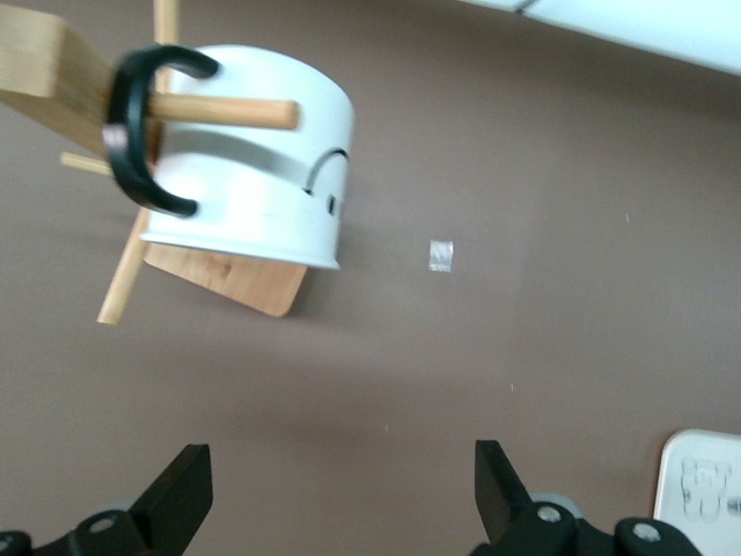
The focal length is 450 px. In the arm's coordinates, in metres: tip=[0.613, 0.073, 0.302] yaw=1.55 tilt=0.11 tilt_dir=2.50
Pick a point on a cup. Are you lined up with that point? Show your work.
Cup: pixel (256, 174)
Spot straight below the gripper: (346, 343)
Gap right in the picture ≈ -0.035 m
Gap up in the picture ≈ 0.108 m
Picture right, in the arm's axes = (cos(yaw), sin(yaw)) = (cos(1.55), sin(1.55)) = (0.021, 1.000)
Picture up, in the arm's axes = (-sin(yaw), cos(yaw)) = (-1.000, 0.021)
Move = gap right × picture right + gap up × picture up = -0.035 × (0.021, 1.000) + 0.108 × (-1.000, 0.021) = (-0.109, -0.033) m
Target = tip + move = (0.613, 0.073) + (-0.109, -0.033) = (0.504, 0.040) m
Distance to move = √((-0.109)² + (-0.033)²) = 0.114 m
Lined up (within 0.02 m)? 0.114 ≥ 0.02, so no
